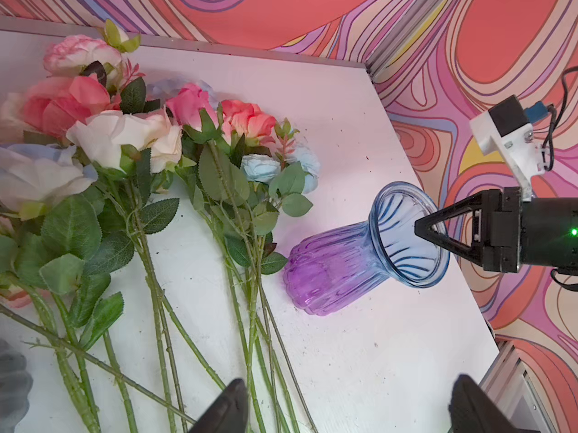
The picture puts the spot at pixel (x=428, y=430) at a depth of 45.5 centimeters.
The picture puts the spot at pixel (x=226, y=235) at a depth of 41.4 centimeters.
The picture puts the spot at pixel (x=296, y=32) at a depth of 61.9 centimeters.
The picture puts the spot at pixel (x=461, y=331) at a depth of 57.0 centimeters.
The picture puts the spot at pixel (x=479, y=136) at a depth of 25.3 centimeters.
The picture puts the spot at pixel (x=60, y=253) at a depth of 29.4 centimeters.
The distance between the lens and the spot at pixel (x=246, y=318) is 41.0 centimeters.
